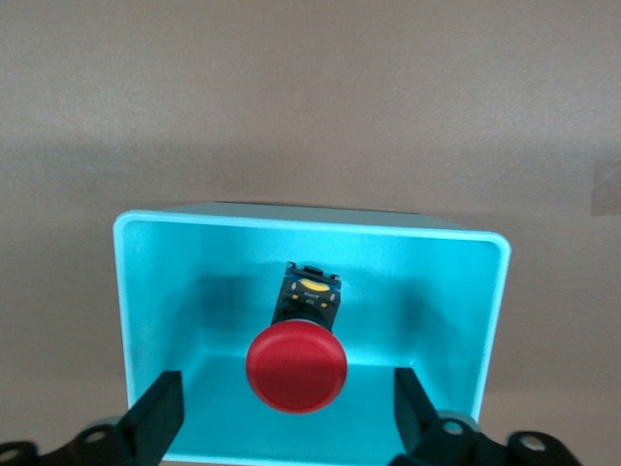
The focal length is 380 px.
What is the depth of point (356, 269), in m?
0.209
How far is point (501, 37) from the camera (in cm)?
18.1
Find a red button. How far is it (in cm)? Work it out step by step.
Location: (296, 361)
Edge pixels: (246, 366), (346, 366)
Size in the image = 346 − 246 = 100 px
Actual size ≈ 3.8 cm
Distance = focal length × actual size / size in the image = 380 × 3.8 / 100 = 14.4 cm
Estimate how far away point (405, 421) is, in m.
0.132
